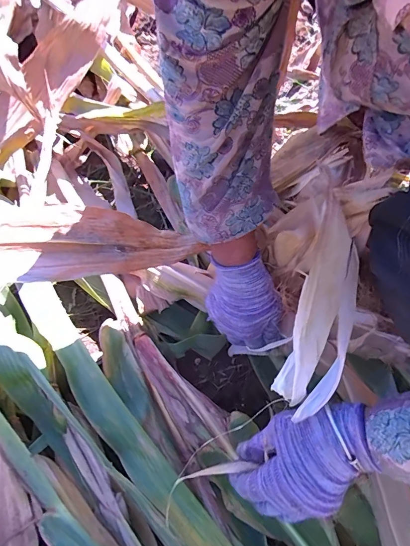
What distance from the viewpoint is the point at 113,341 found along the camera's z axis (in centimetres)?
49.0

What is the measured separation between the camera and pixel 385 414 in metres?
0.271

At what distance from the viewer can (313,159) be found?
1.457 feet

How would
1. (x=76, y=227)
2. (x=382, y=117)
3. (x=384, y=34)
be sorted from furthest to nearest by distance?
(x=76, y=227), (x=382, y=117), (x=384, y=34)

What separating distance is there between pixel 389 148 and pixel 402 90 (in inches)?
1.99

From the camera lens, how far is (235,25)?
0.747ft

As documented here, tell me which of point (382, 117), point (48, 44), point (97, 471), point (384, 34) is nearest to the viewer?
point (384, 34)

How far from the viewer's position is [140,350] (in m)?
0.479

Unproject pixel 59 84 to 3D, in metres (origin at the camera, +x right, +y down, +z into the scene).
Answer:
(-0.236, -0.306, 0.543)

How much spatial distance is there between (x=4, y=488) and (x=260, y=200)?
0.389 metres

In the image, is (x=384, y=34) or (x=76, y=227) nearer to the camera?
(x=384, y=34)

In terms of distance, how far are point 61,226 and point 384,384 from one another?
38.0 cm

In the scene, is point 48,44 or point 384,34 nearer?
point 384,34

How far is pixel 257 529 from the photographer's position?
16.08 inches

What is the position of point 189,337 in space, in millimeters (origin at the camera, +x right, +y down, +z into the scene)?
(-23, 97, 498)

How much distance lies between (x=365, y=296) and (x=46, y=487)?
0.385 metres

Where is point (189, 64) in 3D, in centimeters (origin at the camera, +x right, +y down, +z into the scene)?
(-1.2, -15.3, 24.6)

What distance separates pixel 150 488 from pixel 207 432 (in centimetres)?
9.0

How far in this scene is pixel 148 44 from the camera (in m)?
0.875

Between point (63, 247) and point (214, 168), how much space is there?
0.166 meters

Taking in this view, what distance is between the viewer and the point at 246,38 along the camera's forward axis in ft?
0.766

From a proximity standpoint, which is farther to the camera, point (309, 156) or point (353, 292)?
point (309, 156)

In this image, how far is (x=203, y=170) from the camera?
0.998 ft
